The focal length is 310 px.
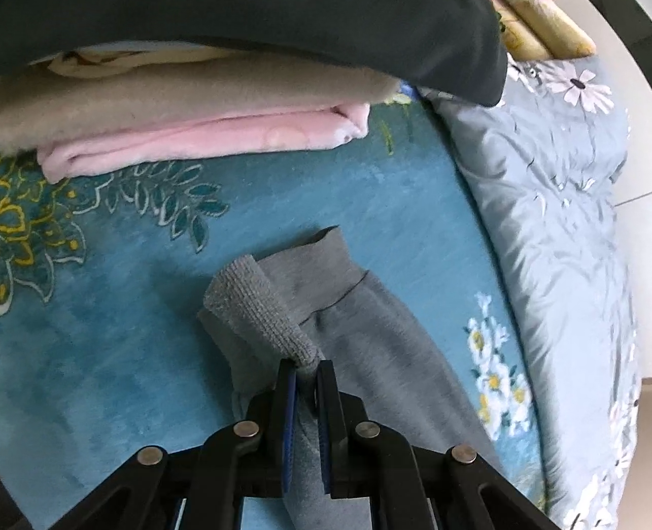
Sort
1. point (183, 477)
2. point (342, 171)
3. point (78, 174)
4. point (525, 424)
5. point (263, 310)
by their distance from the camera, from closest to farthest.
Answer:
point (183, 477)
point (263, 310)
point (78, 174)
point (342, 171)
point (525, 424)

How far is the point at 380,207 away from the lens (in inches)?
11.65

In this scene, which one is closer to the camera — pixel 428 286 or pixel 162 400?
pixel 162 400

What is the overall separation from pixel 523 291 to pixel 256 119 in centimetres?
36.4

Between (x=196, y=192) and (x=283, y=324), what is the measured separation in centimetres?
14.0

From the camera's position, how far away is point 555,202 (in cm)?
42.9

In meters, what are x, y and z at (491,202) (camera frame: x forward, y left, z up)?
(0.357, -0.213, 0.081)

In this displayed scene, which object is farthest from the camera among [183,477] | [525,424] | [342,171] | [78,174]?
[525,424]

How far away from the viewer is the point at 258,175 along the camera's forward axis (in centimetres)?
24.3

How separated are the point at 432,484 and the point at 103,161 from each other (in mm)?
259

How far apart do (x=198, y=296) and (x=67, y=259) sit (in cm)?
10.2

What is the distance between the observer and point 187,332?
193 millimetres

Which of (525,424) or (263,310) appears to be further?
(525,424)

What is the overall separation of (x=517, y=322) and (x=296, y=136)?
0.355 meters

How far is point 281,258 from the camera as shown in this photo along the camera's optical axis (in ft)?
0.718

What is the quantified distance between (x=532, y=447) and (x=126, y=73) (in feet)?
2.101

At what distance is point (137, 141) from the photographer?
0.185 meters

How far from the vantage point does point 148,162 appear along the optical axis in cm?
20.1

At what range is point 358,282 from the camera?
24.8 cm

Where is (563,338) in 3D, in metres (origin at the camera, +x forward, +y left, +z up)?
(0.387, -0.388, -0.112)

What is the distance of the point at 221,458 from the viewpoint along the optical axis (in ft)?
0.198

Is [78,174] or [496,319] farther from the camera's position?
[496,319]

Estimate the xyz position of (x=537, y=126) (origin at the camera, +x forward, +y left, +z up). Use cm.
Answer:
(44.6, -40.2, 26.1)
